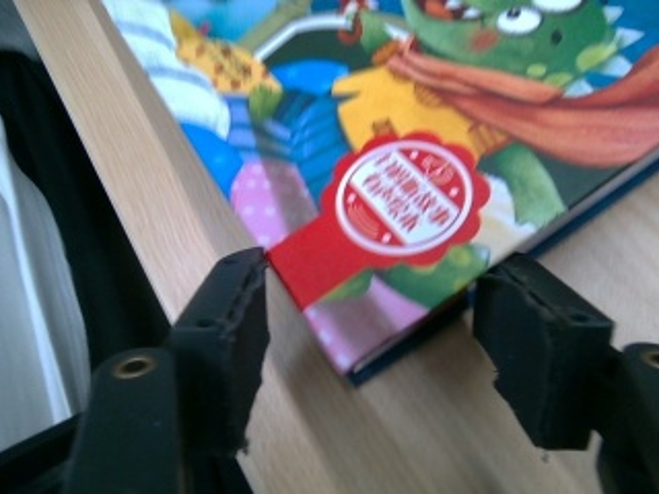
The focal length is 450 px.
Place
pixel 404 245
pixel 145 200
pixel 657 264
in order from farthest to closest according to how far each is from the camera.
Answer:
pixel 145 200
pixel 657 264
pixel 404 245

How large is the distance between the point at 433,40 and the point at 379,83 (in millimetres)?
19

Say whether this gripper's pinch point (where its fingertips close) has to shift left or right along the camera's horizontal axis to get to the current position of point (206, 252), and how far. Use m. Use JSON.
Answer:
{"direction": "left", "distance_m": 0.047}

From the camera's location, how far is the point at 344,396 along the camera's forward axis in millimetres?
111

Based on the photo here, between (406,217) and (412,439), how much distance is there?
2.10 inches

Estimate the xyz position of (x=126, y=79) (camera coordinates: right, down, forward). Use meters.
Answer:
(-0.079, -0.066, 0.175)

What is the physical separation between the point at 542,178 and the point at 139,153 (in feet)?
0.427

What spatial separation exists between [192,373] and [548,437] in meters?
0.054

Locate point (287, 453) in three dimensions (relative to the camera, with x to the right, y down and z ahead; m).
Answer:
(-0.010, 0.050, 0.108)

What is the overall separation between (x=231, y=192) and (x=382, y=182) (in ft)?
0.113

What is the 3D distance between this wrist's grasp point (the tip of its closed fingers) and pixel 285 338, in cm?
2.8

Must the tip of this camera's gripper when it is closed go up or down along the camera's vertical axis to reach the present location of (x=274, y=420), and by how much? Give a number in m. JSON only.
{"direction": "down", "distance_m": 0.037}

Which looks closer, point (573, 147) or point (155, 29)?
point (573, 147)

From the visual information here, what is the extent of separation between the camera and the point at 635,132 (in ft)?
0.295

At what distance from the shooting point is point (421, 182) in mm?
93

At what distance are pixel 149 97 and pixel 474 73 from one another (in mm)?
122

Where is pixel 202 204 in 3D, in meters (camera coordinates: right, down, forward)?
(-0.040, -0.013, 0.143)

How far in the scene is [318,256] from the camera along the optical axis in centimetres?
9.1

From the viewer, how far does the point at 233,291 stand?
2.98 inches

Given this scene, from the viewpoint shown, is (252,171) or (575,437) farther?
(252,171)

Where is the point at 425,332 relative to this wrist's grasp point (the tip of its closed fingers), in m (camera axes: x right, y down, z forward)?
(0.014, 0.015, 0.001)

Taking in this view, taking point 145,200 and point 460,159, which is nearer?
point 460,159

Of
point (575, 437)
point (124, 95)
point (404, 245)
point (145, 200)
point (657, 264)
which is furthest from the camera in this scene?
point (124, 95)

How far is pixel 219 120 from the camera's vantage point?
0.118 meters

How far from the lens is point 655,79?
0.094 meters

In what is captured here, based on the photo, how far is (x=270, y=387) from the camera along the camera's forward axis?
115 millimetres

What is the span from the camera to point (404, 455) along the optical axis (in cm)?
10.3
